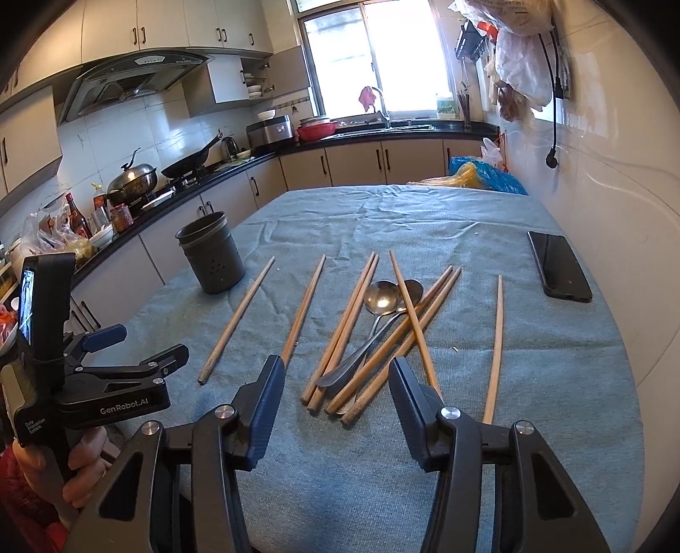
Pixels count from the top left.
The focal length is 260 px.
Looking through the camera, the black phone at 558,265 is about 26.2 centimetres away.
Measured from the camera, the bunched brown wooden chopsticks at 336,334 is 25.4 centimetres away.
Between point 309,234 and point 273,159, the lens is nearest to point 309,234.
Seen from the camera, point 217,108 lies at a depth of 145.4 centimetres.
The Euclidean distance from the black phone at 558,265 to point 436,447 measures 35.2 centimetres.
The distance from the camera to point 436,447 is 6.6 centimetres.
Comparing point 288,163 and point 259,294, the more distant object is point 288,163.
